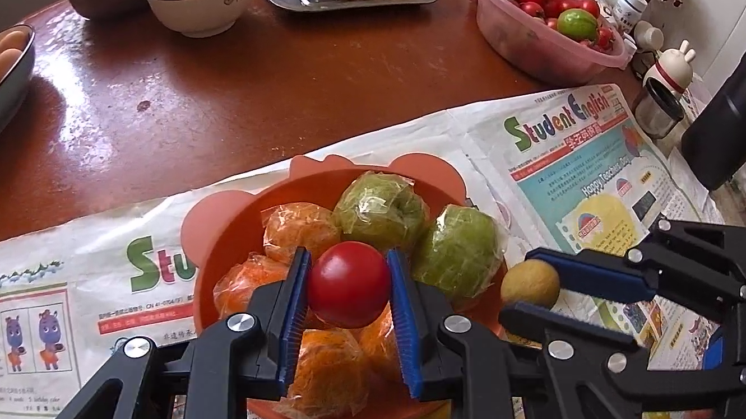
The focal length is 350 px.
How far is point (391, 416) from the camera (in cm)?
12.3
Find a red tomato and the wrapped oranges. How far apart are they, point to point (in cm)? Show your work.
Red tomato: at (348, 293), depth: about 10.1 cm
Wrapped oranges: at (328, 371), depth: about 11.7 cm
Offset across the image: about 3.9 cm
Depth offset = 11.7 - 10.1 = 1.6 cm
Distance = sqrt(offset across the image^2 + depth offset^2) = sqrt(3.9^2 + 1.6^2) = 4.2 cm
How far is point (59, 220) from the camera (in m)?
0.173
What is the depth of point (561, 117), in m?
0.276
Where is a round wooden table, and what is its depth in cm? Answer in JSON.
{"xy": [264, 88], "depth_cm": 26.3}
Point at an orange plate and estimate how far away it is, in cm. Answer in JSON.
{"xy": [213, 268], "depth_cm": 15.1}
